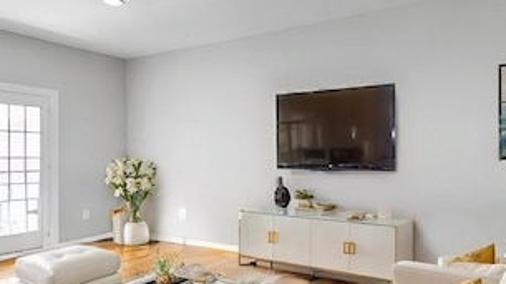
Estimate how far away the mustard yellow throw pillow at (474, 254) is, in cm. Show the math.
Opposite edges: (452, 259), (496, 259)
Physical size ~ 26.9 cm
Size in pixels = 496 - 452 = 44 px
Focal length ~ 410 px
Depth = focal length * physical size / size in pixels = 410 * 26.9 / 44 = 250.7 cm
